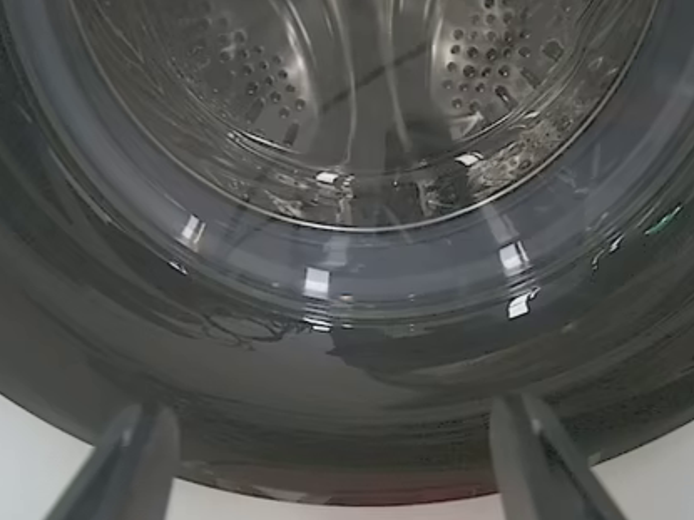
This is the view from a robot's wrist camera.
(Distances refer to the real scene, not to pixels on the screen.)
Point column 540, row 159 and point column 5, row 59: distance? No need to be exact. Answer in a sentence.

The distance from point column 540, row 159 to point column 5, row 59 is 10 inches.

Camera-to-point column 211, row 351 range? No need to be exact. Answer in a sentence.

The camera is separated from point column 211, row 351 by 16 inches.

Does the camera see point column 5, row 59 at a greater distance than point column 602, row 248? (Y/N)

N

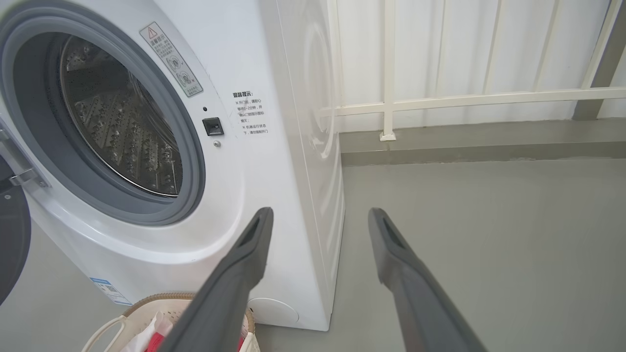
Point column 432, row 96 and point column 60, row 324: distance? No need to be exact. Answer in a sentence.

The distance from point column 432, row 96 to point column 60, row 324 is 65 inches.

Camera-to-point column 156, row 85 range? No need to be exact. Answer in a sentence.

The camera is separated from point column 156, row 85 by 11 inches.

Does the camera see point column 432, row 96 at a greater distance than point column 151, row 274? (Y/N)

Y

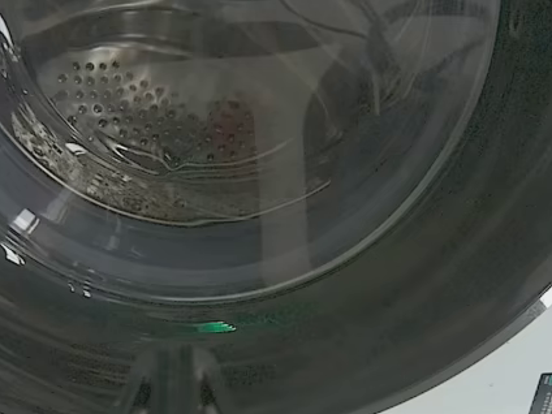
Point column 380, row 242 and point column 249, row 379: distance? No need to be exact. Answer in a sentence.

The distance from point column 380, row 242 to point column 249, row 379 is 5 inches.

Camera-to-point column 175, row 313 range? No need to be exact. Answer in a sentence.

The camera is separated from point column 175, row 313 by 16 inches.

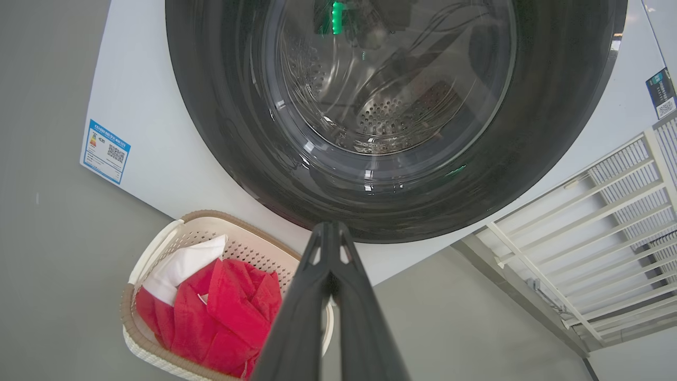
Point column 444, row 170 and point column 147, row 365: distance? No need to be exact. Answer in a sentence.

The distance from point column 444, row 170 to point column 147, row 365 is 21 inches.

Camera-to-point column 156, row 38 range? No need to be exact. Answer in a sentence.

The camera is separated from point column 156, row 38 by 12 inches.

